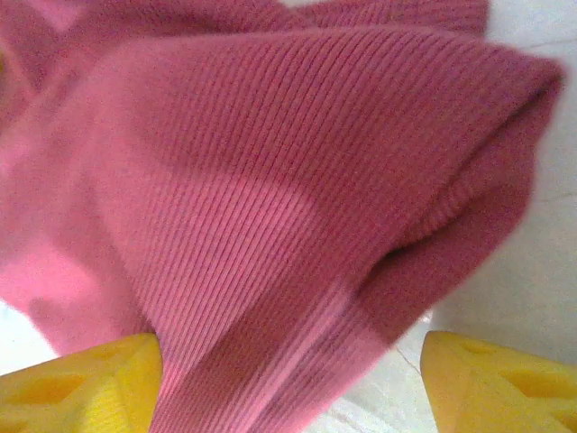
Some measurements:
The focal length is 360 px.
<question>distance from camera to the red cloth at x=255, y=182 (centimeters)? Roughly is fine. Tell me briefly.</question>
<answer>About 8 centimetres.</answer>
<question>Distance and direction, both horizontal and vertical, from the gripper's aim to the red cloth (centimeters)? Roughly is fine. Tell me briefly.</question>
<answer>Shift it 1 centimetre to the left and 4 centimetres up.</answer>
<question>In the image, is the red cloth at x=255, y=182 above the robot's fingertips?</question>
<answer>Yes.</answer>
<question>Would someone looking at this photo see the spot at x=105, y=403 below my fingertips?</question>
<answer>Yes.</answer>
